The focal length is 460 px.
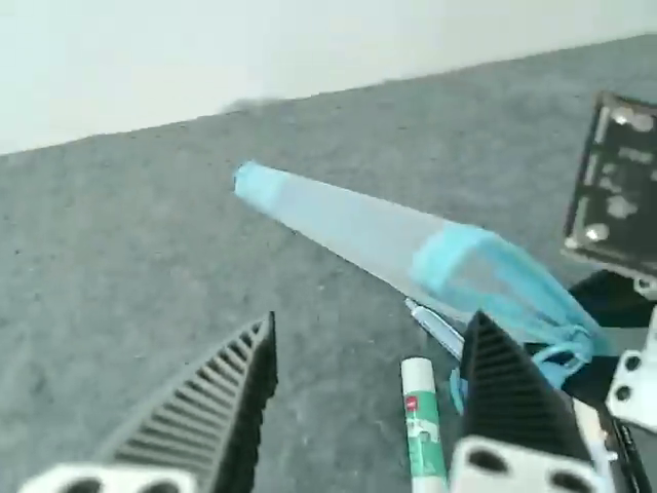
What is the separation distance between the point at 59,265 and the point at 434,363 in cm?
29.2

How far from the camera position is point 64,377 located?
0.310 m

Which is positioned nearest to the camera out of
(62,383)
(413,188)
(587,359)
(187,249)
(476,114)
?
(587,359)

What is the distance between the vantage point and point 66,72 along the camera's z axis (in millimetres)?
412

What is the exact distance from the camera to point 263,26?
0.427m

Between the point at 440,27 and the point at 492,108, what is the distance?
0.099 metres

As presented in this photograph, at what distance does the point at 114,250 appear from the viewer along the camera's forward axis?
37.0cm

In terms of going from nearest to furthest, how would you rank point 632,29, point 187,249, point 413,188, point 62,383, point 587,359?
point 587,359
point 62,383
point 187,249
point 413,188
point 632,29

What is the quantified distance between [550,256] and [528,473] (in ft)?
1.064

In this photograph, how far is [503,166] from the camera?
0.419 meters

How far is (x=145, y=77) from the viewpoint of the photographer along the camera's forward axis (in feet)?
1.425

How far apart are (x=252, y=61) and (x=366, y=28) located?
0.117 meters

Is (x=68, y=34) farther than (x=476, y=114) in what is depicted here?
No

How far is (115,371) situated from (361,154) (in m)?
0.271

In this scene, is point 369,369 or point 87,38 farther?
point 87,38

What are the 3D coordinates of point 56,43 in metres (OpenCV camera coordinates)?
(-0.229, -0.173, 0.393)

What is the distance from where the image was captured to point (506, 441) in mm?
81

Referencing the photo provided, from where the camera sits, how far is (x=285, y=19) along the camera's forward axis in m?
0.428

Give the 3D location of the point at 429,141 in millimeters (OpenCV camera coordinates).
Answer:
(97, -102, 441)

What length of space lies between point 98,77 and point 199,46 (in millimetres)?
96

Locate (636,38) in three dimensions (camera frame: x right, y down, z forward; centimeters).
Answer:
(35.7, -24.2, 53.2)

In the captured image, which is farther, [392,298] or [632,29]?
[632,29]

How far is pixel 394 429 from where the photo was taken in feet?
0.939
